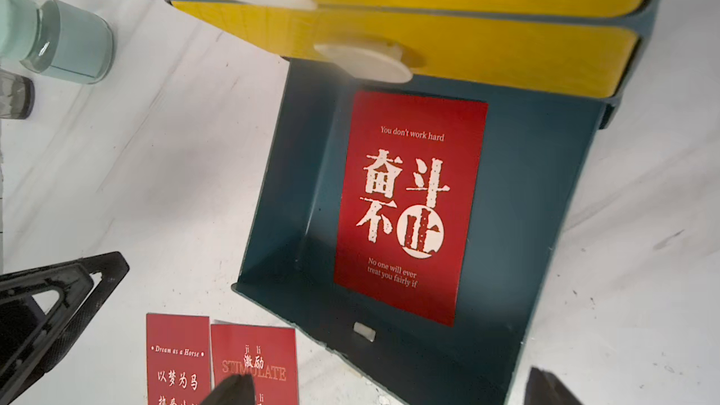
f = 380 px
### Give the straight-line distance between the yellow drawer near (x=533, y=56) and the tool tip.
104mm

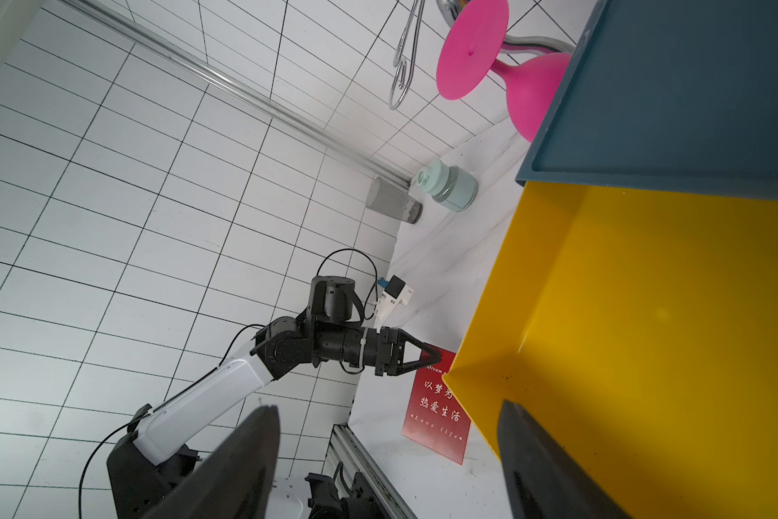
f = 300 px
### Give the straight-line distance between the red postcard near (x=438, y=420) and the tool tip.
443mm

